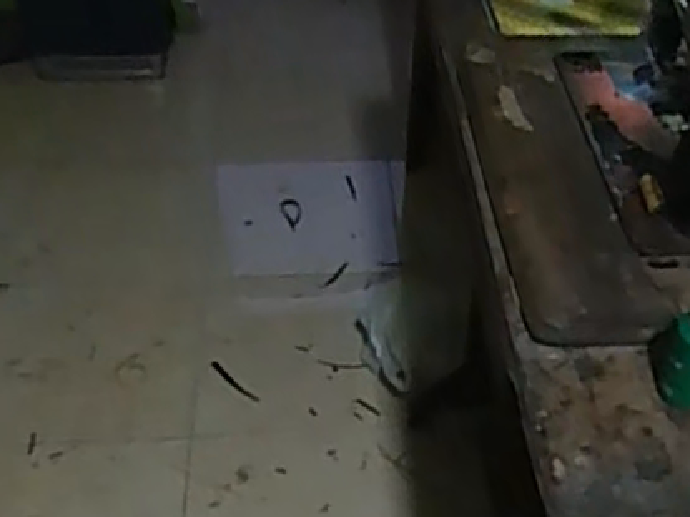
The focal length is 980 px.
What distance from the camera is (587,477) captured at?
2.346 ft

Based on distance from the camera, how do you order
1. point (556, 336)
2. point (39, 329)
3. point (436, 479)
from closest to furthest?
point (556, 336), point (436, 479), point (39, 329)

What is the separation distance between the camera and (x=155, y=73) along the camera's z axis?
2490mm

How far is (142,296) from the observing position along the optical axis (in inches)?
76.49

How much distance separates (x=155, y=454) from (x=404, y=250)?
0.669 metres

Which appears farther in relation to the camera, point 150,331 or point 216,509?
point 150,331

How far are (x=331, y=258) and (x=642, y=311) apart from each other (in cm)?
123.1

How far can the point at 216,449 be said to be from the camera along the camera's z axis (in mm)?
1652

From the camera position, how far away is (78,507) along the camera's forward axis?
1.543 m

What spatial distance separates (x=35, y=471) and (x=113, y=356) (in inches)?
10.09

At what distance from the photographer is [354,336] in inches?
72.40

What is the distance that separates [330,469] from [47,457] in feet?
1.484

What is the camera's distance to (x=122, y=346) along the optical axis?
1800 millimetres

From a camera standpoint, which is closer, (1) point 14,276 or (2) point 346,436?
(2) point 346,436

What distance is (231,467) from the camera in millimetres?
1623

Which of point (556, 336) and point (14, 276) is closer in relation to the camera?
point (556, 336)

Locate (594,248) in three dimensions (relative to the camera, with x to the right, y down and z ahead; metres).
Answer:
(0.223, -0.009, 0.858)

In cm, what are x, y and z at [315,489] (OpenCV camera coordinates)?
(-4.7, 37.2, 158.4)

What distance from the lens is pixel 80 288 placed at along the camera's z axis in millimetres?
1963

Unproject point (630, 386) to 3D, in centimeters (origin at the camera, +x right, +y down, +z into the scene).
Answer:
(23.1, 10.4, 77.5)

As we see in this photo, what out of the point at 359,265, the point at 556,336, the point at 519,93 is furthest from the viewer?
the point at 359,265

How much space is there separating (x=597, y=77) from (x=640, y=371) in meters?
0.439

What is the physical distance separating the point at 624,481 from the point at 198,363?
1.176 meters
